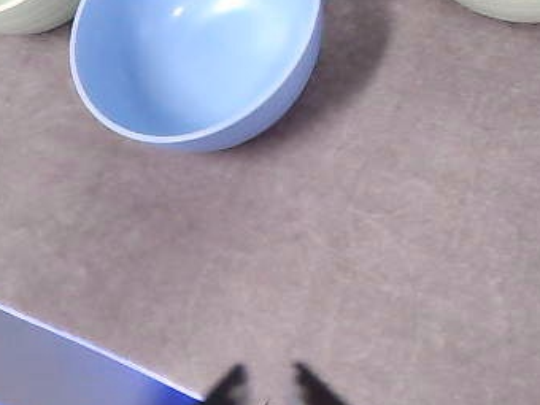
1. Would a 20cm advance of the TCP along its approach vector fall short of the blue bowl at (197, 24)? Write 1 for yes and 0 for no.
1
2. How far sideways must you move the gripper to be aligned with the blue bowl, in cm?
4.1 left
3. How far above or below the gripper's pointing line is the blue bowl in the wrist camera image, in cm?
4.1 up
